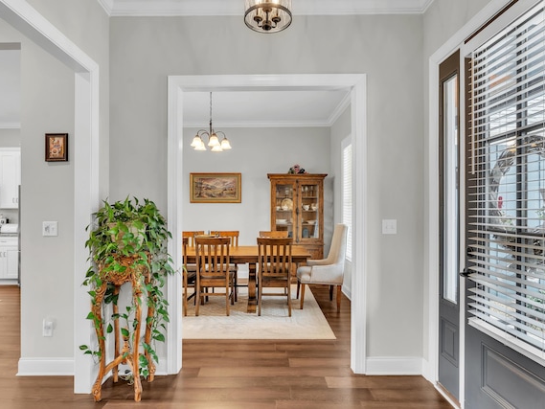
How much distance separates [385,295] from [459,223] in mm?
802

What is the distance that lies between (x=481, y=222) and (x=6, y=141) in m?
7.56

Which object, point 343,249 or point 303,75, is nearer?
point 303,75

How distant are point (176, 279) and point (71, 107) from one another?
1560mm

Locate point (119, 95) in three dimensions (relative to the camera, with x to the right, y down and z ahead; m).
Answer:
(-1.19, -0.85, 2.80)

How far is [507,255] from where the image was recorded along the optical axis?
6.33 ft

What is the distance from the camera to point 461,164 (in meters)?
2.30

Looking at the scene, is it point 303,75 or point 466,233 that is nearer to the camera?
point 466,233

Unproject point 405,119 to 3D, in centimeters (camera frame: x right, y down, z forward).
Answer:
(102, -66, 283)

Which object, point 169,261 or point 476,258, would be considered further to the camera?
point 169,261

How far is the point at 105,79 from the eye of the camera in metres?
2.74

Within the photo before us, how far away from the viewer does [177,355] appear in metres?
2.81

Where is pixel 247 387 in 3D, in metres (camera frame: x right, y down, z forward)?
(-0.18, 1.30, 2.59)

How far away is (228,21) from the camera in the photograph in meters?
2.81

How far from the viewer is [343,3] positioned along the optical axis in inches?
110

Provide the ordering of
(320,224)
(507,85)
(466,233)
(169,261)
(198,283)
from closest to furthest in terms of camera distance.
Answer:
(507,85) → (466,233) → (169,261) → (198,283) → (320,224)

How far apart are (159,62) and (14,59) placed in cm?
210

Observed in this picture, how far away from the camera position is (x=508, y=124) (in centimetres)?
180

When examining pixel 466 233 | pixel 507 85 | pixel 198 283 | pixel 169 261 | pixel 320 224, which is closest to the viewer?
pixel 507 85

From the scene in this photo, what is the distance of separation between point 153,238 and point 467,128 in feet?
7.06

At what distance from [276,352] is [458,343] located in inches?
59.3

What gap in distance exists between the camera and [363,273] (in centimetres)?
280

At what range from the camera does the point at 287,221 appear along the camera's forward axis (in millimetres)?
6297
